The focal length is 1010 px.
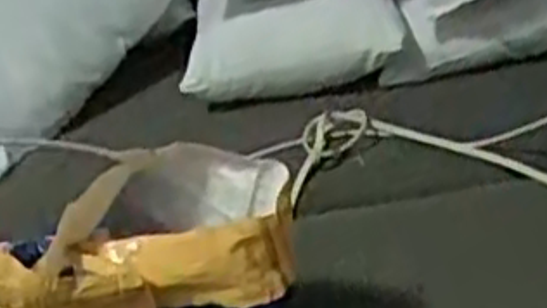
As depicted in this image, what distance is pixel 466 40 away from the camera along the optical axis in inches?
45.34

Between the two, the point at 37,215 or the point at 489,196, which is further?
the point at 37,215

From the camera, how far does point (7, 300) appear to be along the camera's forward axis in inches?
26.07

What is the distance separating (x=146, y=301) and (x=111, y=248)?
0.166ft

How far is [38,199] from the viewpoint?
1.10 meters

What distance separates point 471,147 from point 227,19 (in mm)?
298

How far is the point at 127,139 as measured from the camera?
131.4 cm

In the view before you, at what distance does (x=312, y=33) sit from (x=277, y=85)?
0.08 meters

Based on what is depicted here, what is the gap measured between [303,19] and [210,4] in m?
0.10

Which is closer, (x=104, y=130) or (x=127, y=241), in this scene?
(x=127, y=241)

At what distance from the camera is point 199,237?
2.188 feet

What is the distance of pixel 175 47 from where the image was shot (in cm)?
131.3

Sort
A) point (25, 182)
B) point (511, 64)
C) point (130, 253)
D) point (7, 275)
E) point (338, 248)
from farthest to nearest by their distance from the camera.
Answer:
point (511, 64), point (25, 182), point (338, 248), point (130, 253), point (7, 275)

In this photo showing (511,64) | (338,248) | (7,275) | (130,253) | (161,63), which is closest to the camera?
(7,275)

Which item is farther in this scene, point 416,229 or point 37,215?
point 37,215

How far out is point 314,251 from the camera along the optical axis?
0.96 meters

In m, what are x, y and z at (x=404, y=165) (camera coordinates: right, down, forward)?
(0.134, 0.011, 1.027)

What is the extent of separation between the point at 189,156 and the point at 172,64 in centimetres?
62.9

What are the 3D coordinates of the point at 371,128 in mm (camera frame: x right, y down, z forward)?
(105, -27, 1077)

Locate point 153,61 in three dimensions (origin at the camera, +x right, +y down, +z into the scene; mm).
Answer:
(-152, -117, 1292)

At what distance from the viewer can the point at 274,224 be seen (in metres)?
0.66

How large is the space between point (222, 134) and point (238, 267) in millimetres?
529

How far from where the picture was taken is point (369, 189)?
101.7 centimetres
